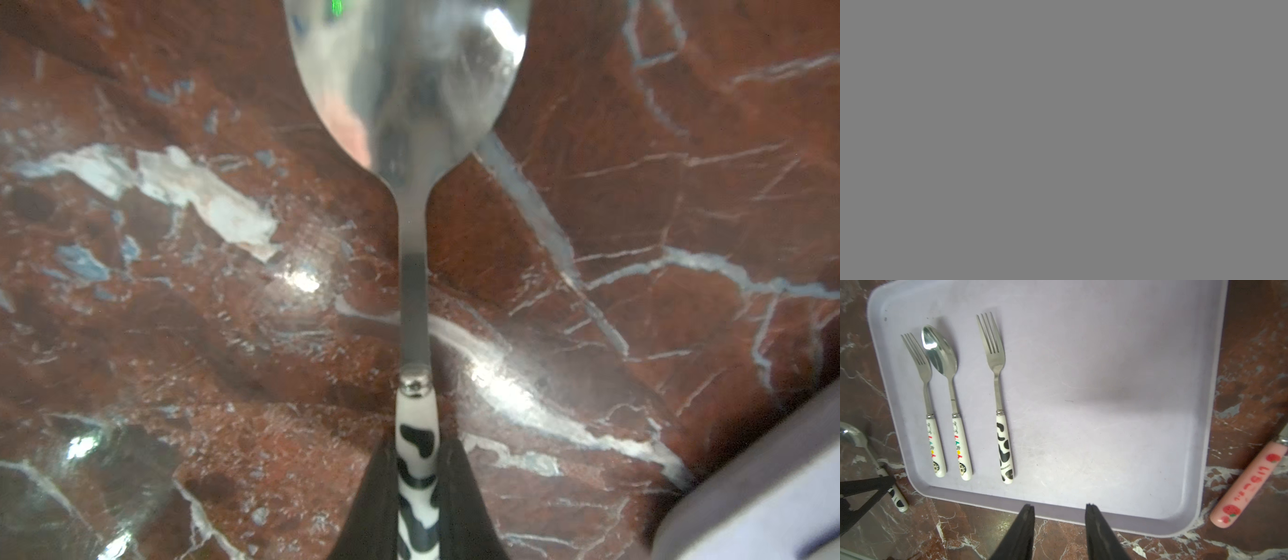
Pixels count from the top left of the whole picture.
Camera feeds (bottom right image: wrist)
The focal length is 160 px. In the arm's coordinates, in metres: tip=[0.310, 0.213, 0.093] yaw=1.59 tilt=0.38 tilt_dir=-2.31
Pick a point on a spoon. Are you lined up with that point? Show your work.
Spoon: pixel (943, 357)
Going straight down, the gripper lands at: (1082, 454)
Offset right in the image ≈ -0.171 m
Offset up in the image ≈ 0.100 m
Image right, in the arm's axes = (cos(yaw), sin(yaw)) = (cos(1.59), sin(1.59)) = (-0.019, 1.000)
Image up, in the arm's axes = (-sin(yaw), cos(yaw)) = (-1.000, -0.019)
Move = offset right × image right + offset up × image up = -0.171 × (-0.019, 1.000) + 0.100 × (-1.000, -0.019) = (-0.097, -0.173) m
Goal = tip + move = (0.310, 0.213) + (-0.097, -0.173) = (0.213, 0.040) m
Distance to move = √((-0.097)² + (-0.173)²) = 0.198 m
Lined up (within 0.02 m)? 0.198 ≥ 0.02, so no
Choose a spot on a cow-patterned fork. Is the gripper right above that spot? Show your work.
Cow-patterned fork: pixel (1000, 396)
Going straight down, the gripper lands at: (1082, 454)
Offset right in the image ≈ -0.101 m
Offset up in the image ≈ 0.057 m
Image right, in the arm's axes = (cos(yaw), sin(yaw)) = (cos(1.59), sin(1.59)) = (-0.019, 1.000)
Image up, in the arm's axes = (-sin(yaw), cos(yaw)) = (-1.000, -0.019)
Move = offset right × image right + offset up × image up = -0.101 × (-0.019, 1.000) + 0.057 × (-1.000, -0.019) = (-0.055, -0.102) m
Goal = tip + move = (0.310, 0.213) + (-0.055, -0.102) = (0.255, 0.111) m
Distance to move = √((-0.055)² + (-0.102)²) = 0.116 m
Lined up (within 0.02 m)? 0.116 ≥ 0.02, so no
